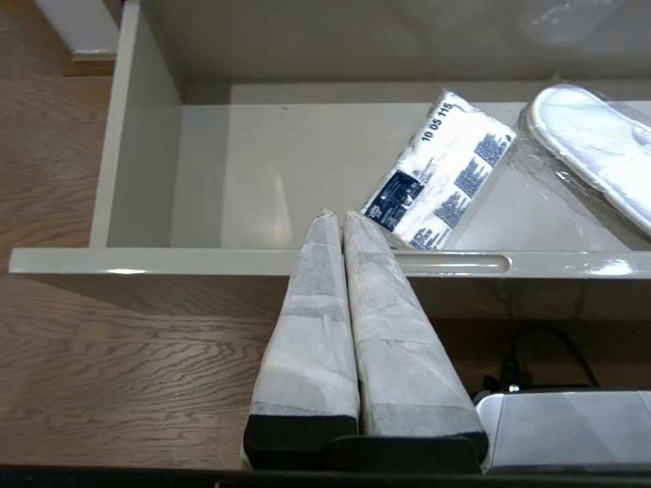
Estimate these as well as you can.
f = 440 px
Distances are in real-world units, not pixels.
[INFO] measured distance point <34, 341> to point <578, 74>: 1011 millimeters.
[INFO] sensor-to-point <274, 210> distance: 516 millimeters.
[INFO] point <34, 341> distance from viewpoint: 836 millimeters.
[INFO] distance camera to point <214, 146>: 540 millimeters.
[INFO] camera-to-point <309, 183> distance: 527 millimeters.
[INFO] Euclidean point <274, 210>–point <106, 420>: 579 millimeters.
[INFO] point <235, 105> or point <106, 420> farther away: Point <106, 420>.
